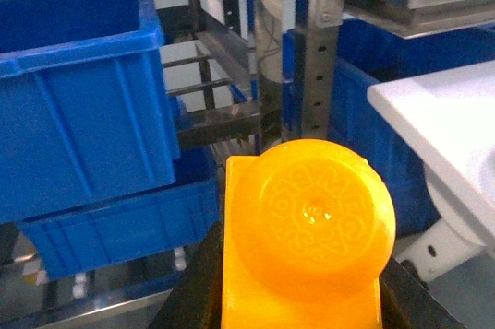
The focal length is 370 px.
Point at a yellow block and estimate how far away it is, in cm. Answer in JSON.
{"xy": [302, 256], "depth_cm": 6.5}
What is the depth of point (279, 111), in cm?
57.2
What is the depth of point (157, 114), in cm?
36.3
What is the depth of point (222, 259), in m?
0.07
